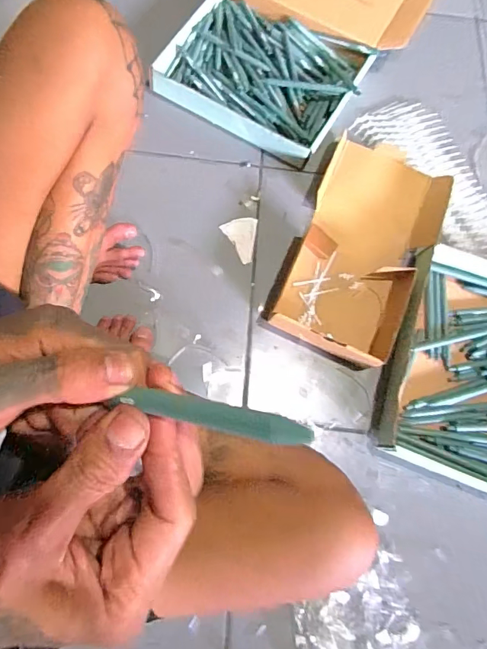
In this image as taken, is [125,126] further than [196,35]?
No

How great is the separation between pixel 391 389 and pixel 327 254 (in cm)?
21.1

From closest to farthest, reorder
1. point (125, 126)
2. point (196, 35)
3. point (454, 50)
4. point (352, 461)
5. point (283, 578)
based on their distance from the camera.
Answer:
point (125, 126), point (283, 578), point (352, 461), point (196, 35), point (454, 50)

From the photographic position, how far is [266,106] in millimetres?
684

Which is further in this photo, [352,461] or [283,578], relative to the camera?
[352,461]

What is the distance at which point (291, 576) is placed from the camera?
0.41 m

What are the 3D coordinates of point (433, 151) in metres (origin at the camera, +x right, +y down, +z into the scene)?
(0.306, -0.301, 0.741)

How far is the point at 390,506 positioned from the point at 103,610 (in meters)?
0.51

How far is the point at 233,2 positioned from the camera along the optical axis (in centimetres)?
71.8

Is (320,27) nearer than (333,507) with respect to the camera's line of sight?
No

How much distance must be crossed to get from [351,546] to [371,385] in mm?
258

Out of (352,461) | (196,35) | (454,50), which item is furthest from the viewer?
(454,50)

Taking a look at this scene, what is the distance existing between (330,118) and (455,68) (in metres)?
0.30

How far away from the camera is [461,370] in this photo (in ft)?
2.15

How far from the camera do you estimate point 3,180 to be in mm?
334

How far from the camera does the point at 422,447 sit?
617 mm

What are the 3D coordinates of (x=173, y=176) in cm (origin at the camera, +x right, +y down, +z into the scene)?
(-12.2, -25.1, 66.4)

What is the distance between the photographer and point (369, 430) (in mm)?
622

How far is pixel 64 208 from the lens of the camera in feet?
1.18

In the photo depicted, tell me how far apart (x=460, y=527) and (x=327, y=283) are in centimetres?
35.2

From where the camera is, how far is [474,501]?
24.77 inches

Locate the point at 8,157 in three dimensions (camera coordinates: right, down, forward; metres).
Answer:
(-0.204, -0.147, 0.326)

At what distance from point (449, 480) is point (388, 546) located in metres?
0.12
